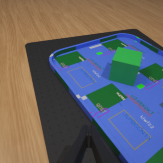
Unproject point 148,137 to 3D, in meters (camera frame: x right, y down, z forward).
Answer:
(0.086, 0.072, 0.189)

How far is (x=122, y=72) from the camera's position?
0.25 m

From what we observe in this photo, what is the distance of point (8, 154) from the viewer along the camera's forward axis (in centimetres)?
18.0

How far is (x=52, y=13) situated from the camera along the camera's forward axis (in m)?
0.51

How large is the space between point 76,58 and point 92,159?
0.651ft

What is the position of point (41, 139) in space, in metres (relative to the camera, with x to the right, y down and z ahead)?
(-0.049, 0.072, 0.193)

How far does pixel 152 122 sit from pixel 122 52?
0.12 metres

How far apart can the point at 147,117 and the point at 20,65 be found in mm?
246

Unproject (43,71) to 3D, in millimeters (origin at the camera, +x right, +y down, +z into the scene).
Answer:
(-71, -19, 290)

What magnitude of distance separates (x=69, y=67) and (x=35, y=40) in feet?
0.46

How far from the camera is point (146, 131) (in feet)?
0.64

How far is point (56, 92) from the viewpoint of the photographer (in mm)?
251

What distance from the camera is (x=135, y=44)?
369 mm

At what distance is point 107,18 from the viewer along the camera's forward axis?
49.9 centimetres

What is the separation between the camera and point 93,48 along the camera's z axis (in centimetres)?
34.9

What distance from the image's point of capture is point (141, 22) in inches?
19.11
